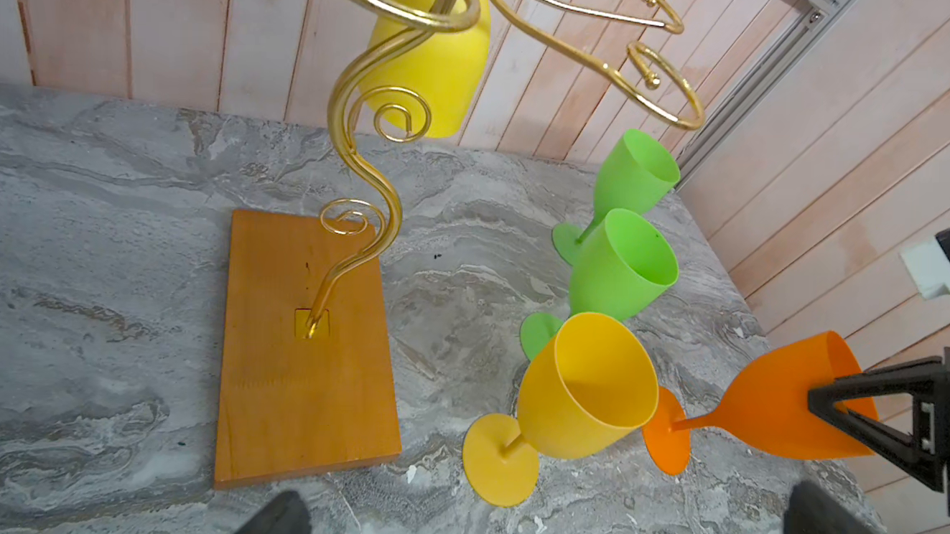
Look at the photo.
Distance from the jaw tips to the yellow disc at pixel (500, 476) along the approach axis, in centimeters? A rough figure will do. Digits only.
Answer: 21
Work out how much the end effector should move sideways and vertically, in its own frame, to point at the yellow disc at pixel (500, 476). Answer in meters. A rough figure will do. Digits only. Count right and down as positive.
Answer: [-0.04, 0.27]
